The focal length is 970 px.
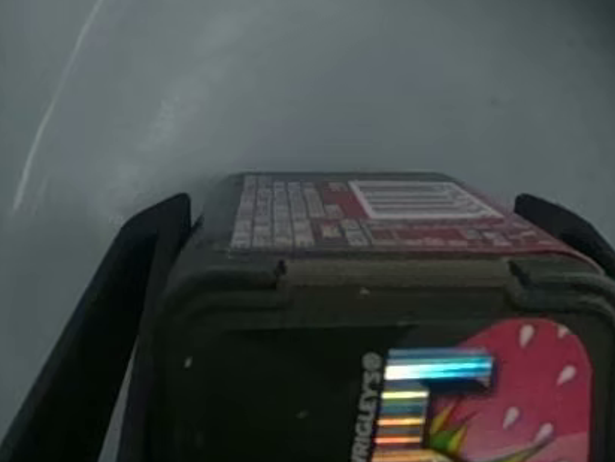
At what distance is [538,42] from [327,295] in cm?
8.3

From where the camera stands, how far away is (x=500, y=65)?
6.20 inches

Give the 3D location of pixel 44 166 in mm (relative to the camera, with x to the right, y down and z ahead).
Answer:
(-45, -11, 162)

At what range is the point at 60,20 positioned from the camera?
0.156 meters

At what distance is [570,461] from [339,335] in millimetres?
25

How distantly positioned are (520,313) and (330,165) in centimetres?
7.8

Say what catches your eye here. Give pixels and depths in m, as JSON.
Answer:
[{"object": "box", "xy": [388, 459], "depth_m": 0.091}, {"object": "dish", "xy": [217, 12], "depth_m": 0.158}]

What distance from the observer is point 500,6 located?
154 mm

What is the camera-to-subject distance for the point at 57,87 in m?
0.159

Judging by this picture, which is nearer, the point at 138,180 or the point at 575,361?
the point at 575,361

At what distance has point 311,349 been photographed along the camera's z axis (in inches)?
3.49

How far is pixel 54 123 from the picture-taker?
0.527ft

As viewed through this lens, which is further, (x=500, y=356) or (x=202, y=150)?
(x=202, y=150)

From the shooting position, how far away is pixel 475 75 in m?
0.158

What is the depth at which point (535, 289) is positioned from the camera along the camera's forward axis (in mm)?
90

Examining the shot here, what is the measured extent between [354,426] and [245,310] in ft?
0.050

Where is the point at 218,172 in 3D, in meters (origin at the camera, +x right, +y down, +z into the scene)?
(-0.015, -0.010, 0.162)

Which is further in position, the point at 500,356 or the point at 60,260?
the point at 60,260
